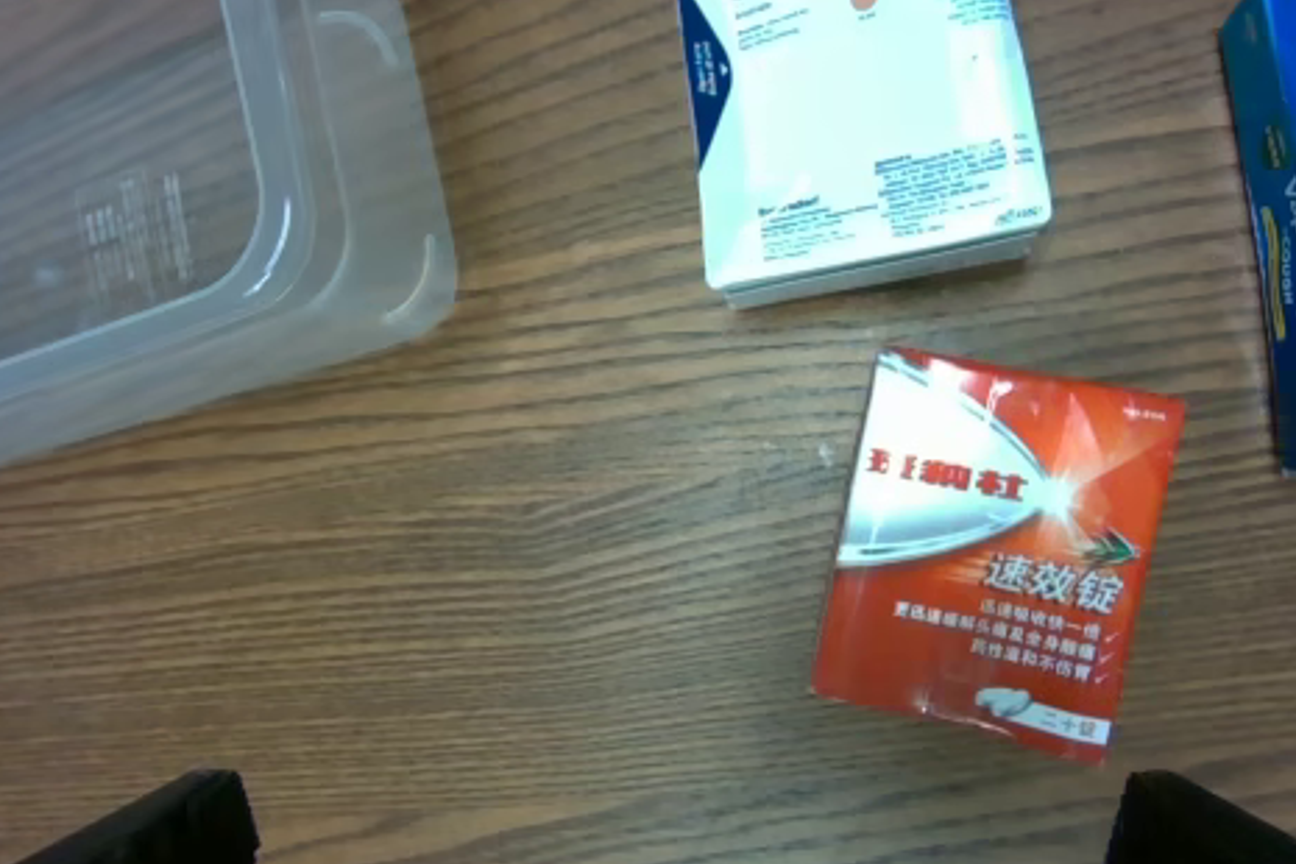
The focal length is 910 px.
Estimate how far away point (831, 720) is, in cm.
25.2
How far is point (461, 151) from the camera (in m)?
0.27
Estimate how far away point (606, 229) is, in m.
0.26
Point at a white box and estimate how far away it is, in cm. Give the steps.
Pixel: (873, 174)
Edge pixels: (699, 150), (1035, 117)
Size in pixels = sqrt((1035 - 699)^2 + (150 - 117)^2) = 338 px
Actual size: about 7.6 cm
Distance from the camera = focal length * actual size / size in pixels = 910 * 7.6 / 338 = 20.5 cm
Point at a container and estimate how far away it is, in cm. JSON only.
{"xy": [115, 213], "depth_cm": 30.4}
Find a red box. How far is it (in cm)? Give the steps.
Pixel: (1015, 461)
Edge pixels: (957, 719), (1034, 373)
Size in pixels = sqrt((1034 - 957)^2 + (719 - 373)^2) = 354 px
Actual size: about 8.2 cm
Distance from the camera = focal length * actual size / size in pixels = 910 * 8.2 / 354 = 21.1 cm
